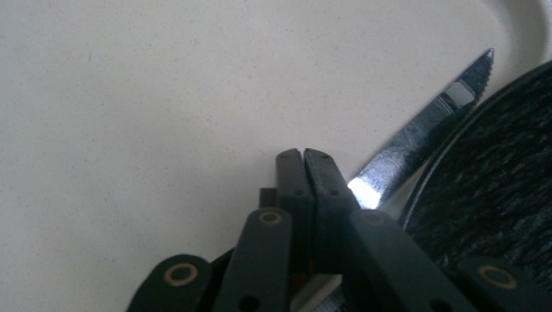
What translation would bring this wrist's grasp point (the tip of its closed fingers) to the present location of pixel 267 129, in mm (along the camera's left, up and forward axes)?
(12, 17, 4)

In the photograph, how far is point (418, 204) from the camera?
0.089 meters

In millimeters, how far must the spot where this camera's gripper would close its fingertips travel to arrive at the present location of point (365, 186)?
27

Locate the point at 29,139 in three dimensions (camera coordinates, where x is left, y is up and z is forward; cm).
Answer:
(10.6, 0.7, 12.1)

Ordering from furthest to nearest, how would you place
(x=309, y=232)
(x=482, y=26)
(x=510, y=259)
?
(x=482, y=26)
(x=510, y=259)
(x=309, y=232)

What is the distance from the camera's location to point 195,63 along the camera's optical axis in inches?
4.79

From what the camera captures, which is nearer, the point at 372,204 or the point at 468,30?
the point at 372,204

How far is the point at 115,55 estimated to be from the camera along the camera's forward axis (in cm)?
12.4

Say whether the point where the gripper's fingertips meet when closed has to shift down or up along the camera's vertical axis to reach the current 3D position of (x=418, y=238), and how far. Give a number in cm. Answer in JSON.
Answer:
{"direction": "down", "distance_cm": 1.7}

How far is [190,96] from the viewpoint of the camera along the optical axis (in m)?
0.120

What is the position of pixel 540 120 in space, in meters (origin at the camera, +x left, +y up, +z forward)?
(-0.089, 0.012, 0.094)

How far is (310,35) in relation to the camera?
0.396 feet

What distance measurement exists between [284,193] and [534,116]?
0.089 metres

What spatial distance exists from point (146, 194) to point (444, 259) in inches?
4.23

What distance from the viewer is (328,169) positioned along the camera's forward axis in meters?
0.086

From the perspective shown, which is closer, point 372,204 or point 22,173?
point 372,204

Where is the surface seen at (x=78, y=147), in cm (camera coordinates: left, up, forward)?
(8.4, 0.3, 11.9)

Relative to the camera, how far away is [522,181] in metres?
0.095

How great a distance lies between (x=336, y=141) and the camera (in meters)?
0.115

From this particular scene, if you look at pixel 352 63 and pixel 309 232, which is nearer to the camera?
pixel 309 232

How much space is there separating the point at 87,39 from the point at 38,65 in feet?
0.081

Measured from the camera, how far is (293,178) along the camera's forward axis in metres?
0.081

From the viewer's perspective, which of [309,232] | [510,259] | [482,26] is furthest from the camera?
[482,26]

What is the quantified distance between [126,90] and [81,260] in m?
0.073

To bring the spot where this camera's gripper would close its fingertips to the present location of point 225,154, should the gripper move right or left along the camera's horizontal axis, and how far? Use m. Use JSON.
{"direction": "left", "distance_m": 0.029}

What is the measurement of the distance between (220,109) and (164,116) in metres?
0.024
